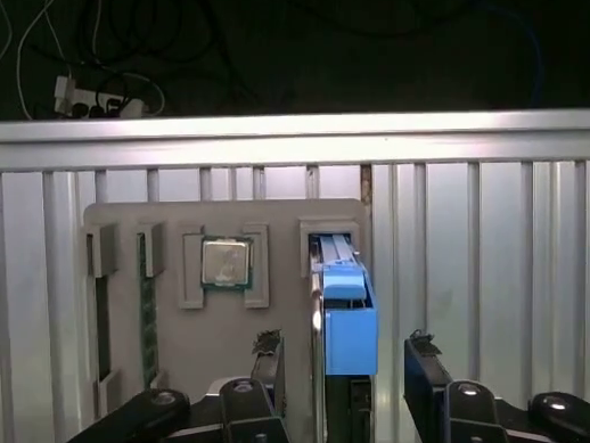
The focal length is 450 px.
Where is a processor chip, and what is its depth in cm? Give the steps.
Location: (226, 256)
Edges: (226, 238), (226, 287)
Span in the image = 287 - 238 = 49 px
Physical span: about 3.5 cm
Distance from the camera = focal length * physical span / span in the image = 450 * 3.5 / 49 = 32.1 cm
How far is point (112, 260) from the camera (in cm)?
32.1
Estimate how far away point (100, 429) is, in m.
0.090
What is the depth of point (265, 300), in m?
0.321
